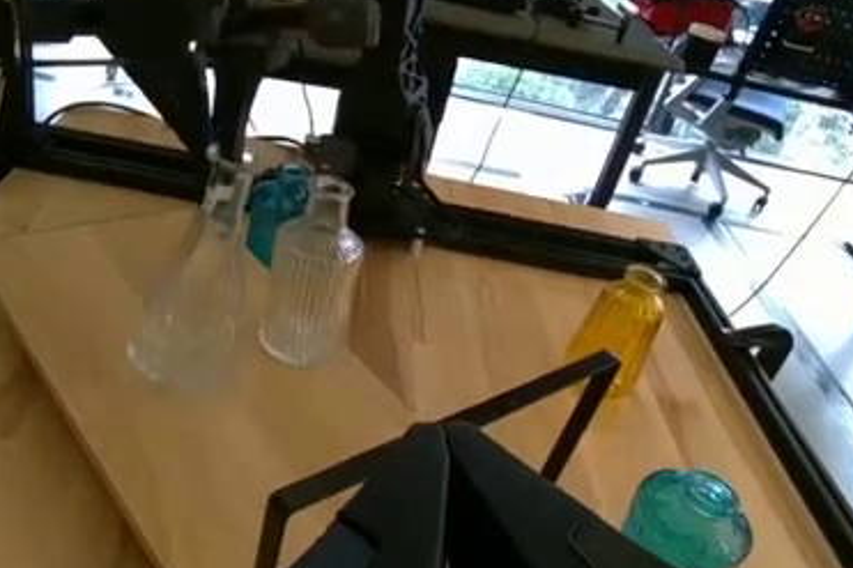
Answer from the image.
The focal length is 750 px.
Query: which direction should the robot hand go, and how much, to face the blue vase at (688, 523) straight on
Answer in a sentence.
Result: It needs 16.6 centimeters right and 19.9 centimeters down.
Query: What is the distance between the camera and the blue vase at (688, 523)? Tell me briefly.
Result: 42.4 centimeters from the camera.
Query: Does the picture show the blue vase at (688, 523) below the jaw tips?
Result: Yes.
